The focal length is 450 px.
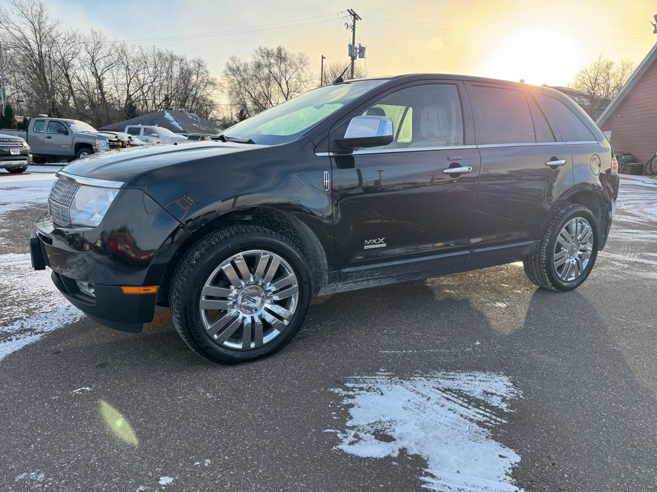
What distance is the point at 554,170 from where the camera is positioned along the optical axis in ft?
12.6

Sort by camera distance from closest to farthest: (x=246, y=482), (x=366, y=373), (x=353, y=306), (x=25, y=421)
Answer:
(x=246, y=482), (x=25, y=421), (x=366, y=373), (x=353, y=306)

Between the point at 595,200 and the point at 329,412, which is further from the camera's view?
the point at 595,200

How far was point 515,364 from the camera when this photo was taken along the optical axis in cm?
282

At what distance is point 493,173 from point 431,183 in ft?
2.06

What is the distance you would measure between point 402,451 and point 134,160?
2148 millimetres

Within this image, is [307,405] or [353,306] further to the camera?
[353,306]

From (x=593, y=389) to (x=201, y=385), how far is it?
7.31 feet

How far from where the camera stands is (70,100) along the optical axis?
177ft

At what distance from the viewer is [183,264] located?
2.50m

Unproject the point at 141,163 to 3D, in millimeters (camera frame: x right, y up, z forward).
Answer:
(-1065, 470, 2543)

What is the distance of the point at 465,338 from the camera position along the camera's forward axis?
3172mm

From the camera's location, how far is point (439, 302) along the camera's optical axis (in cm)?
387

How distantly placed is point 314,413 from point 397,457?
1.58 feet

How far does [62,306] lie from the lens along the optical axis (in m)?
3.48

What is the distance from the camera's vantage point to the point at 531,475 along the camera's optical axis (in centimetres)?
189

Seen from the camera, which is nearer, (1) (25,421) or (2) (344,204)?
(1) (25,421)

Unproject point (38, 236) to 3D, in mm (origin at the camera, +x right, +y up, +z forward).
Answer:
(-1820, 58, 2799)

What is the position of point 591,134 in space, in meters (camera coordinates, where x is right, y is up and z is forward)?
(2.51, 1.07, 4.26)

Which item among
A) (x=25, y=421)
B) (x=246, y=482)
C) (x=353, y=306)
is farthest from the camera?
(x=353, y=306)

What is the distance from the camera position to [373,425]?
86.0 inches

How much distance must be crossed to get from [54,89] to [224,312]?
60.6 meters

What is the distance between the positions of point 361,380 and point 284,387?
0.45 meters
